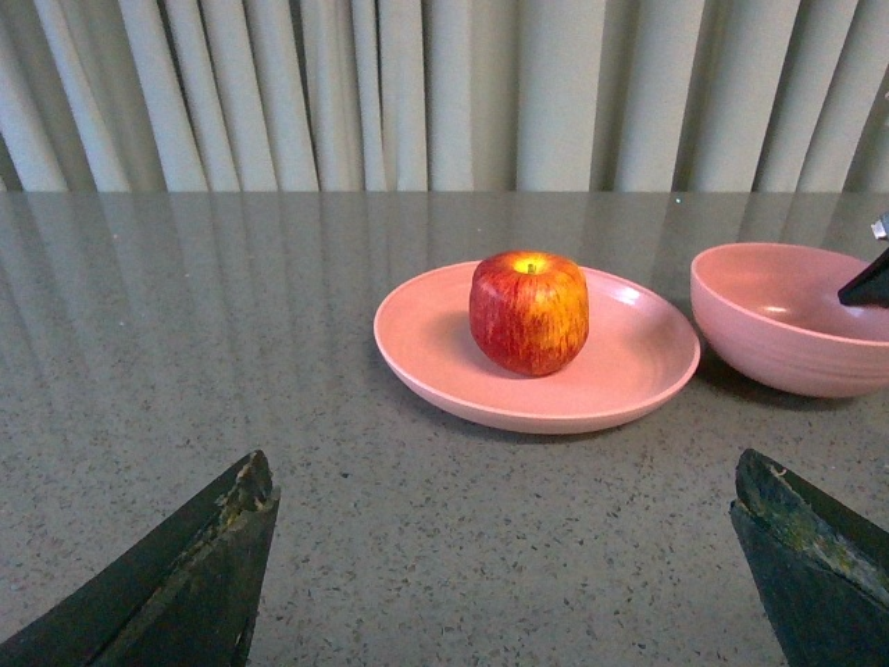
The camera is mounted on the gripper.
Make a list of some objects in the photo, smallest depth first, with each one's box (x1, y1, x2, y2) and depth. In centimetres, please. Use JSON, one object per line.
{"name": "red apple", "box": [470, 250, 589, 377], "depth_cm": 29.8}
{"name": "pink plate", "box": [374, 261, 700, 434], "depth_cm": 35.4}
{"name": "pink bowl", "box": [690, 243, 889, 397], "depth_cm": 38.4}
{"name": "white curtain", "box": [0, 0, 889, 192], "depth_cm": 66.9}

